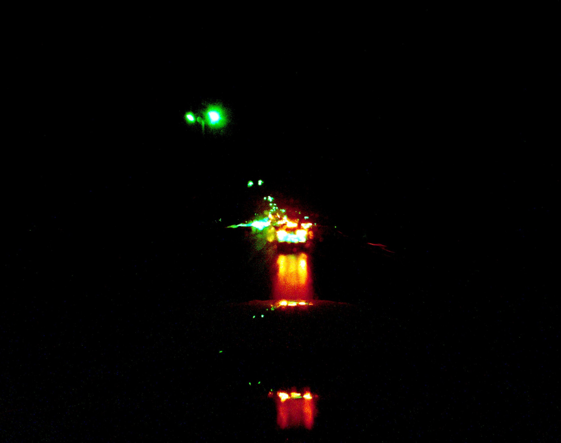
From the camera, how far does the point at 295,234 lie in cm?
1159

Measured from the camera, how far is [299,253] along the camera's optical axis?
11.5m

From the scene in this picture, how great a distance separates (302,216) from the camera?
74084 mm

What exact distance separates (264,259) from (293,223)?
3.96 meters

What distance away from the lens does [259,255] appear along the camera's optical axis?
31.8 ft

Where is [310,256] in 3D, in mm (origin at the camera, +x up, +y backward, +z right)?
(-1561, -9058, 1106)

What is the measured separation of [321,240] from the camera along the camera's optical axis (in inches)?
639

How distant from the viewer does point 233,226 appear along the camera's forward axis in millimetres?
26205

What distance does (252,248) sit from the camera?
12412 millimetres

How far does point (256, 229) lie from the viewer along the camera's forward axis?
4062 centimetres

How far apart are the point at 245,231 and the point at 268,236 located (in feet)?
153

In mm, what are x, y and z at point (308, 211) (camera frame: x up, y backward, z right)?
(2980, -73896, 8566)

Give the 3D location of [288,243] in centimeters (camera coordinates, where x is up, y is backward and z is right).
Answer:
(-125, -1158, 24)

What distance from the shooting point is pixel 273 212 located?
254ft
